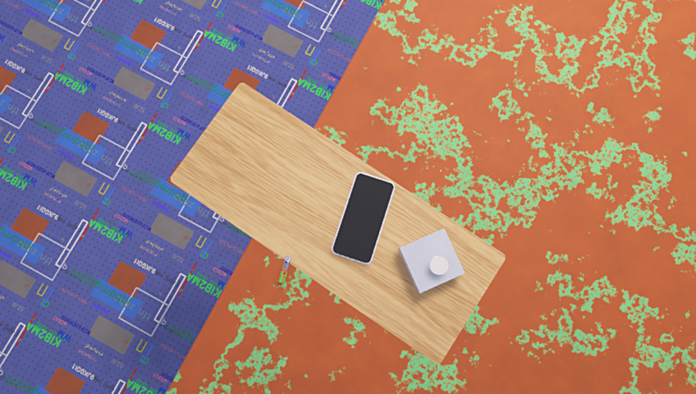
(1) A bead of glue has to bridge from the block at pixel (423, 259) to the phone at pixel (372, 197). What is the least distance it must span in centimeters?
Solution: 3.7 centimeters
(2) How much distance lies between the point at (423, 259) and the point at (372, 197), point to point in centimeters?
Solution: 13.7 centimeters
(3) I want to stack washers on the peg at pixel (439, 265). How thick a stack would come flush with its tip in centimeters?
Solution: 1.3 centimeters
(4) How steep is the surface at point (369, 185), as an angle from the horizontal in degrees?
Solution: 0 degrees
